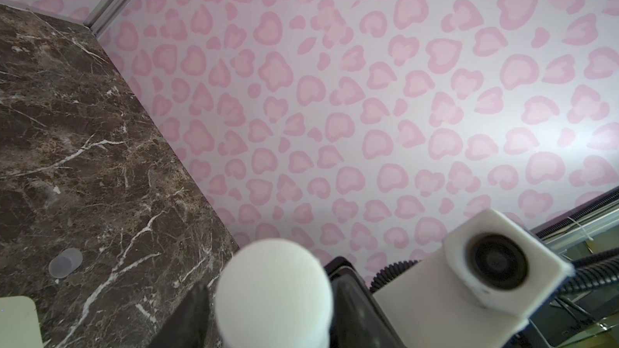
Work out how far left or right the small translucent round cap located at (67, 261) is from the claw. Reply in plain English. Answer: Lining my fingers up with the small translucent round cap located at (67, 261) takes a sideways move of 24.3cm to the left.
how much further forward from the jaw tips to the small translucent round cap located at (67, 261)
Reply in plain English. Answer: The remaining forward travel before the fingers are even with the small translucent round cap located at (67, 261) is 16.6cm.
